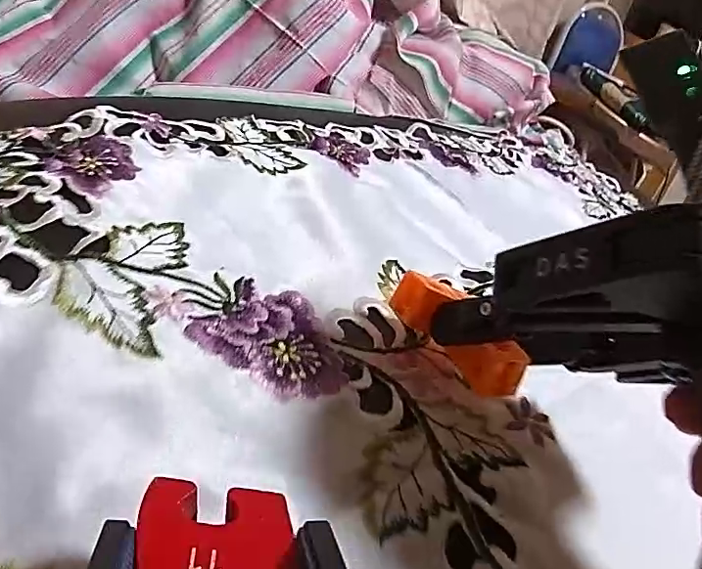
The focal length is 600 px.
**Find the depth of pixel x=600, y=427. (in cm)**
28.5 centimeters.

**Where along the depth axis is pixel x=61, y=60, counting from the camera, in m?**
0.500 meters.

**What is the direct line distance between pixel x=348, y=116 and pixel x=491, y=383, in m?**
0.328 meters.

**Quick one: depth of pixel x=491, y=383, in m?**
0.246 meters.

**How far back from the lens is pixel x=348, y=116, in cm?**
51.1 centimeters.

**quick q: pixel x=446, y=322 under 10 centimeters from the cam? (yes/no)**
No.

